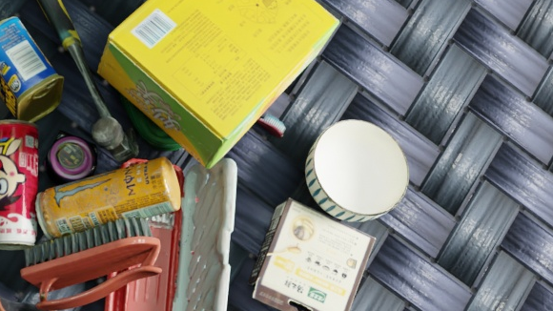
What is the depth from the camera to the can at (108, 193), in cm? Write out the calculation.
Edge pixels: (36, 217), (179, 182)
Physical size parallel to the image plane ~ 15.4 cm
Size in pixels = sqrt((179 - 36)**2 + (217 - 182)**2) = 147 px
Focal length ~ 870 px
Depth = focal length * physical size / size in pixels = 870 * 15.4 / 147 = 91.1 cm
